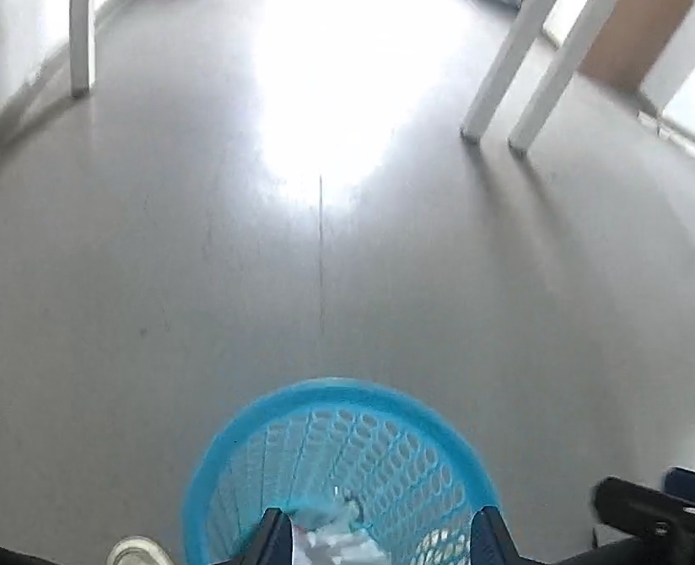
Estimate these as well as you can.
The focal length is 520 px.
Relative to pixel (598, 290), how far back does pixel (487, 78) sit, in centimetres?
17.7
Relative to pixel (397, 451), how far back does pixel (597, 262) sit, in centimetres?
64.7
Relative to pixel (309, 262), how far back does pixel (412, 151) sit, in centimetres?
32.7
